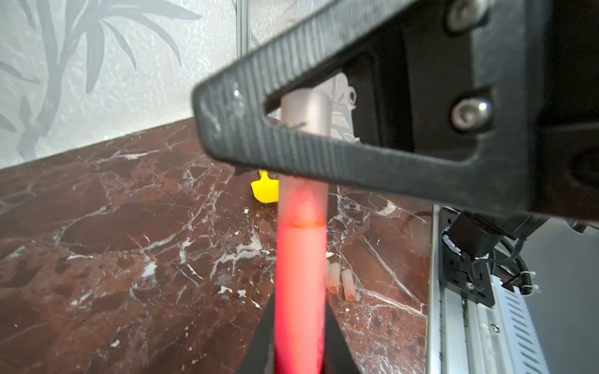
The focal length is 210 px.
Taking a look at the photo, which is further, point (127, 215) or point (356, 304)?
point (127, 215)

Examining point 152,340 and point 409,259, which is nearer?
point 152,340

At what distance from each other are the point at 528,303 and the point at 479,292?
3.31 inches

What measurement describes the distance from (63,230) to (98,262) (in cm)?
8.7

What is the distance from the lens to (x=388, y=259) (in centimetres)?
34.1

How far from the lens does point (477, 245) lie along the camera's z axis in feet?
1.094

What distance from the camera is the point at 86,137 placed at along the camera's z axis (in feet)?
1.592

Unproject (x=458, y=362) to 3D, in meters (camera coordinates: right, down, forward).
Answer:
(0.185, 0.191, 0.243)

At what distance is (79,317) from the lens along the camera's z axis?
22.3 cm

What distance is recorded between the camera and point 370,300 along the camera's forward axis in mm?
285

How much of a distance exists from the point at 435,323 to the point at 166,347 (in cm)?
32.0

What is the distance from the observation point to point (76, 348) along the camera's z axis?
8.03 inches

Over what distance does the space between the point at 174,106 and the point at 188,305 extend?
589mm

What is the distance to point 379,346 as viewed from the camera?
7.5 centimetres

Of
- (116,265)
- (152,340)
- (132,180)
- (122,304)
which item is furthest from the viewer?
(132,180)

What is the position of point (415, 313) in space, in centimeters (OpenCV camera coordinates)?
(15.5, 15.9, 28.0)

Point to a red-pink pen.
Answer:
(299, 265)

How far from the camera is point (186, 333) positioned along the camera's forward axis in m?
0.226

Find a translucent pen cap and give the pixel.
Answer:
(304, 113)
